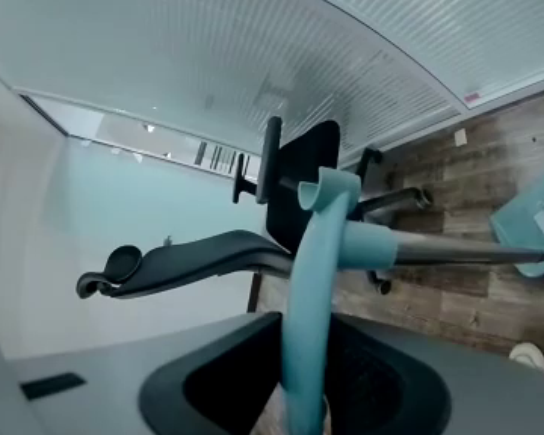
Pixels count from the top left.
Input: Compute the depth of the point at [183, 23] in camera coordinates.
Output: 55.7 centimeters
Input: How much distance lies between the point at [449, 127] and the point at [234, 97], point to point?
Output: 87.4 centimeters
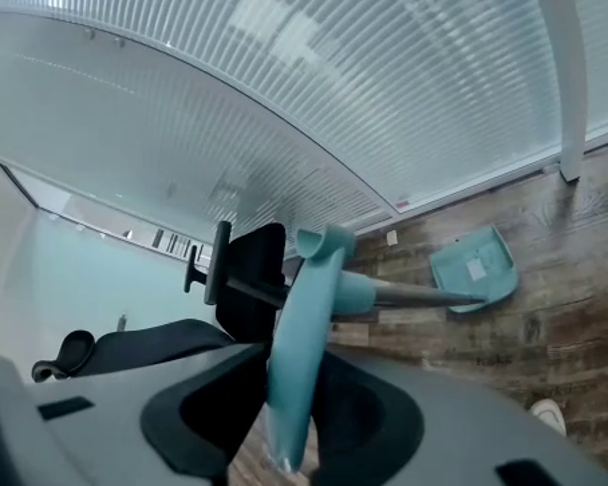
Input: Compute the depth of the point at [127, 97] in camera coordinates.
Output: 40.0 centimeters
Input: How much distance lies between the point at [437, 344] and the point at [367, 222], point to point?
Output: 56.3 centimeters
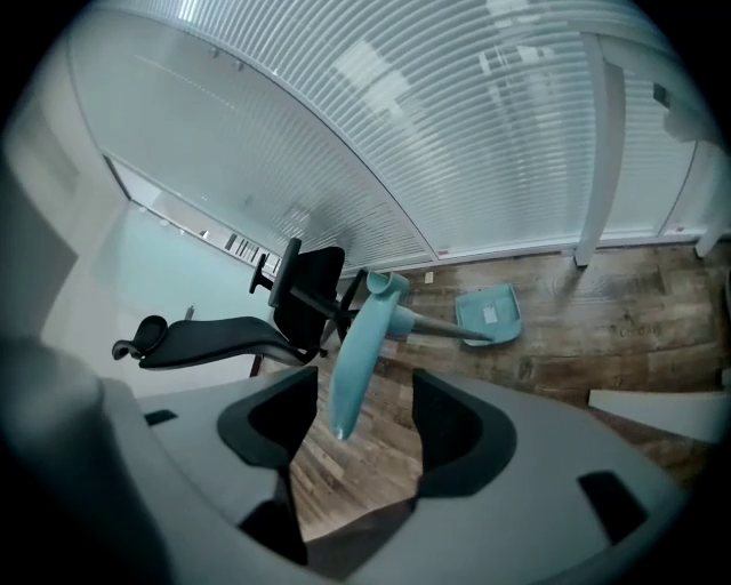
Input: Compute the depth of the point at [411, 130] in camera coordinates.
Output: 35.4 centimeters
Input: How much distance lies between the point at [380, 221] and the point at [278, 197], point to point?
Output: 48.9 centimeters
